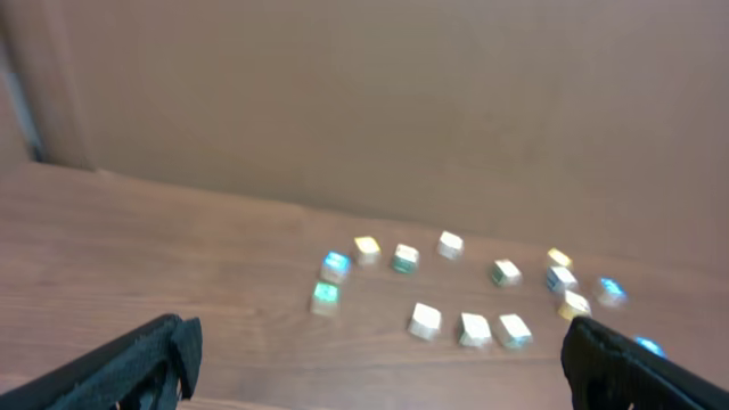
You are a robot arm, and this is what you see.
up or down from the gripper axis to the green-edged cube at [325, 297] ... Down.
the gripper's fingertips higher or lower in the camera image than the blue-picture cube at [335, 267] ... Lower.
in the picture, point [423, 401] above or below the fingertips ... Below.
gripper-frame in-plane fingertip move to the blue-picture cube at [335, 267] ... 4.4 cm left, 24.5 cm down.
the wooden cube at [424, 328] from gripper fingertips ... 42.3 cm.
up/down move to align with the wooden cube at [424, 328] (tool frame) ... 28.9 cm down.
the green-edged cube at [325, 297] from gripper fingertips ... 40.6 cm.
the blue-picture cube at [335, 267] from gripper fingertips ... 45.0 cm.
